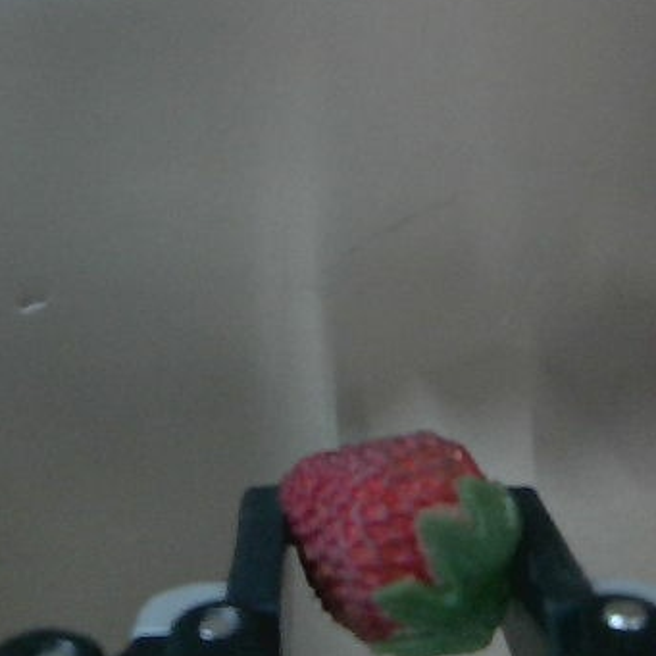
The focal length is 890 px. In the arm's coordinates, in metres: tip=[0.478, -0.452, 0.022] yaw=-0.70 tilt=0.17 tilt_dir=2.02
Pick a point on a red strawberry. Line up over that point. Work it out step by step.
Red strawberry: pixel (404, 535)
Spot straight below the gripper: (392, 541)
Error right in the image ≈ 0.005 m
Error up in the image ≈ 0.014 m
Image right, in the arm's axes = (cos(yaw), sin(yaw)) = (cos(-0.70), sin(-0.70)) = (0.765, -0.644)
Image up, in the arm's axes = (-sin(yaw), cos(yaw)) = (0.644, 0.765)
Move = error right × image right + error up × image up = 0.005 × (0.765, -0.644) + 0.014 × (0.644, 0.765) = (0.013, 0.007) m
Target = tip + move = (0.478, -0.452) + (0.013, 0.007) = (0.491, -0.445) m
Length of the move = √(0.013² + 0.007²) = 0.015 m
Lined up before moving (within 0.02 m)? 0.015 < 0.02, so yes
